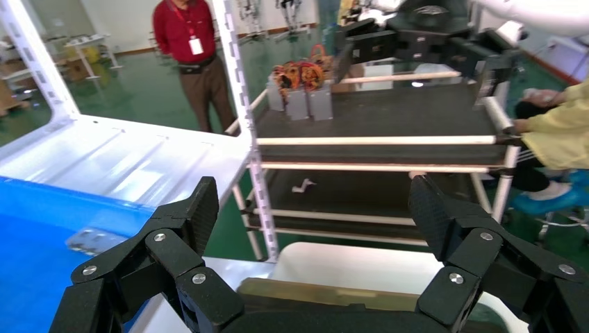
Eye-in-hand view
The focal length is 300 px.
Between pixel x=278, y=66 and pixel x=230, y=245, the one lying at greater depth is pixel x=230, y=245.
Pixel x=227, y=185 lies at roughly 1.9 ft from the camera.
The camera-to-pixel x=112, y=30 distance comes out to 18.1 ft.
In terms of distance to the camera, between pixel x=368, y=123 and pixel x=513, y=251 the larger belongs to pixel x=368, y=123.
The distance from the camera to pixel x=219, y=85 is 9.1 ft.
